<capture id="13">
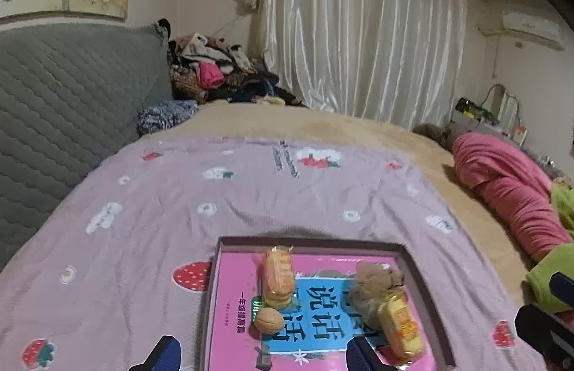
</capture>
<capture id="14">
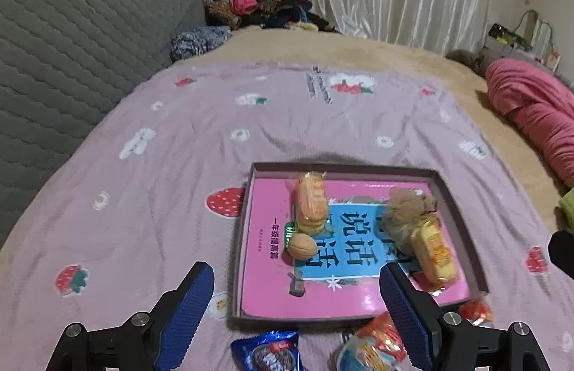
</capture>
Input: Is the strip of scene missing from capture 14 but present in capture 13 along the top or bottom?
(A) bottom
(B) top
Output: B
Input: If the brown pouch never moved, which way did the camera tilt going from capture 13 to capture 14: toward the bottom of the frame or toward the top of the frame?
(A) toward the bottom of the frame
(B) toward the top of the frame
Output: A
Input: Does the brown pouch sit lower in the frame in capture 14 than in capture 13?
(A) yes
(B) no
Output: B
